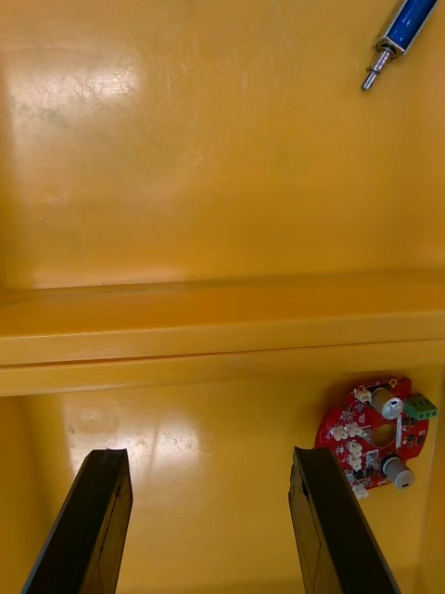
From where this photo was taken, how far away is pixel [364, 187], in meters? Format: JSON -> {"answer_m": 0.221}
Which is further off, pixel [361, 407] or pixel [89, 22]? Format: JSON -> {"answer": "pixel [361, 407]"}
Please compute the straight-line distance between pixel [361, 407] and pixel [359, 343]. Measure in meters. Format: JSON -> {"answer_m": 0.095}
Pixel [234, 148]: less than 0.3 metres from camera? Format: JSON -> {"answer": true}
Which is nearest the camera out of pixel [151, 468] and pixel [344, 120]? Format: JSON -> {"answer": "pixel [344, 120]"}
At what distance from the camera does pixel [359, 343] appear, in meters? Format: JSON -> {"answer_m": 0.179}
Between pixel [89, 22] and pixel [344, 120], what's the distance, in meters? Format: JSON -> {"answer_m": 0.150}
